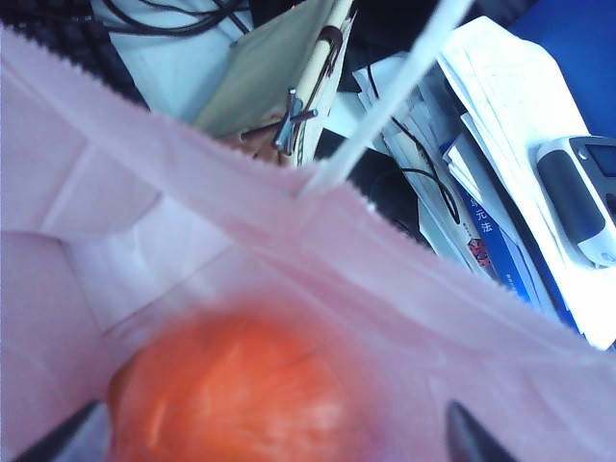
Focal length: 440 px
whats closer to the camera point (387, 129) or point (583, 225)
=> point (583, 225)
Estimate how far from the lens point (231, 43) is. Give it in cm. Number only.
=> 48.3
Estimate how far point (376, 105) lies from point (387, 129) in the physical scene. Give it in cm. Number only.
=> 3.4
